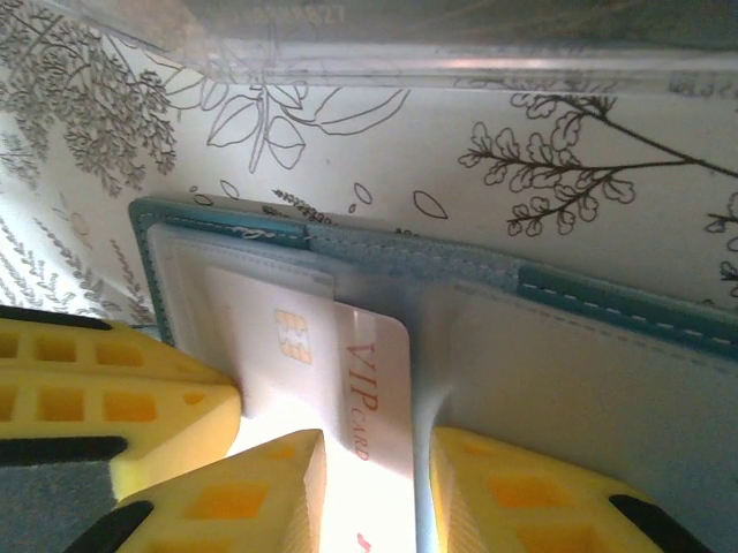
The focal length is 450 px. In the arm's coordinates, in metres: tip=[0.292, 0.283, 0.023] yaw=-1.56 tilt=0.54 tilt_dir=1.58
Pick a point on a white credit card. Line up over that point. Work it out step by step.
White credit card: pixel (346, 358)
Going straight down, the gripper lands at: (387, 434)
Offset right in the image: about -0.010 m
Offset up in the image: about 0.016 m
Image right, in the arm's axes = (cos(yaw), sin(yaw)) = (cos(-1.56), sin(-1.56)) = (0.011, -1.000)
Image up, in the arm's axes = (-sin(yaw), cos(yaw)) = (1.000, 0.011)
Move = offset right * image right + offset up * image up = -0.010 * (0.011, -1.000) + 0.016 * (1.000, 0.011) = (0.016, 0.010) m
Goal = tip + move = (0.292, 0.283) + (0.016, 0.010) = (0.308, 0.293) m
Length of the move = sqrt(0.016^2 + 0.010^2) = 0.019 m
Lined up already (within 0.02 m)? 0.019 < 0.02, so yes
